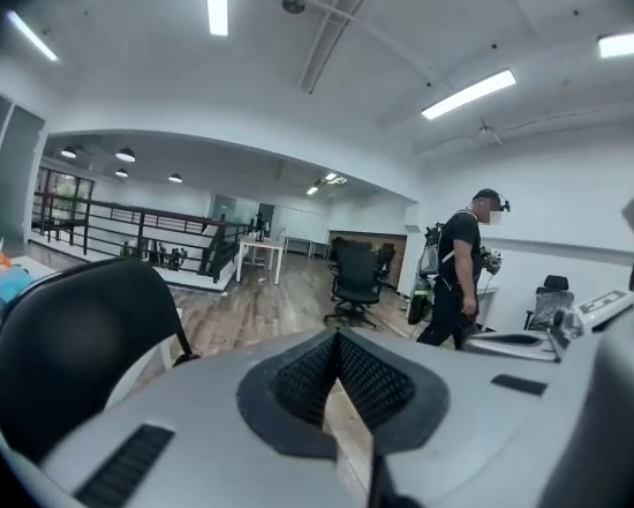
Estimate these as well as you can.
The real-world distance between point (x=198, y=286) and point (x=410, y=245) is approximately 4.06 meters.
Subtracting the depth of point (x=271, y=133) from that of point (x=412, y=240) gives 1.14 meters.
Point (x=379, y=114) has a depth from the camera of 2.53 meters.
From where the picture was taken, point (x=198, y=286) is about 2.36 meters away.
